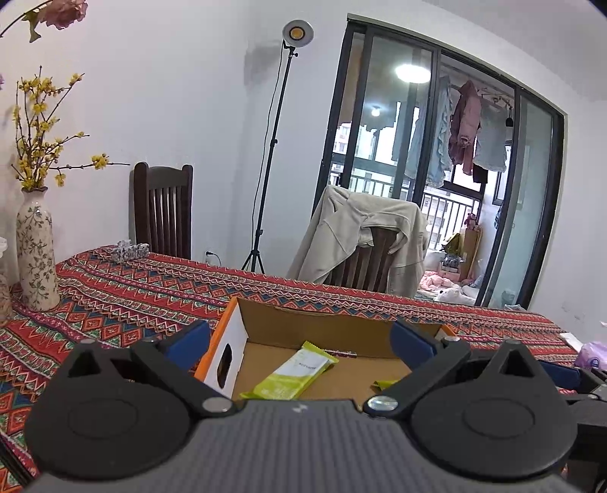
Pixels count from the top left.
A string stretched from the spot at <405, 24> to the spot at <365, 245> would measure 1.85 m.
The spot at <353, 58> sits 1.76 m from the camera.
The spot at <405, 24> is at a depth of 1.55 m.
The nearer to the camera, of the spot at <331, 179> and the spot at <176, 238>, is the spot at <176, 238>.
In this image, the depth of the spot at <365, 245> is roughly 1.20 m.
